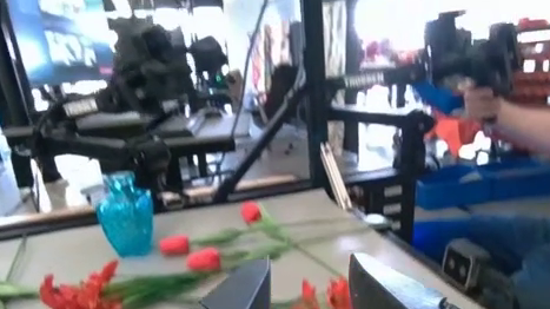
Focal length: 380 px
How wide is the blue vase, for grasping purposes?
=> 7.9cm
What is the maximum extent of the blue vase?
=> 13.2cm
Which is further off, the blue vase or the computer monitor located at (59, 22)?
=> the computer monitor
